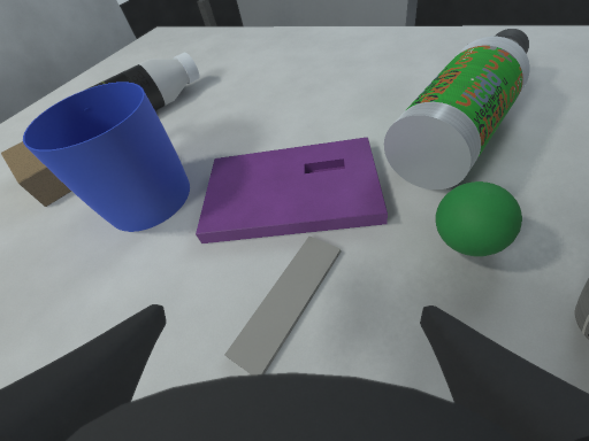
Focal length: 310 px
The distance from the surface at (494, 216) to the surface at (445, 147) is 0.053 m.
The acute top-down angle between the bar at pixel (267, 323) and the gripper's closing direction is 57 deg.
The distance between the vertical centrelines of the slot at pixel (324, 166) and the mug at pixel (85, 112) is 0.143 m.
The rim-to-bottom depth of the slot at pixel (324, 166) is 0.007 m.
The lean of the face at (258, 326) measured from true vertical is 90 deg.
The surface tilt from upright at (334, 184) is 90 deg.
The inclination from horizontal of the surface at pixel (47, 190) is 90 deg.
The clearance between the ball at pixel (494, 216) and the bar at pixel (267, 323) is 0.055 m.
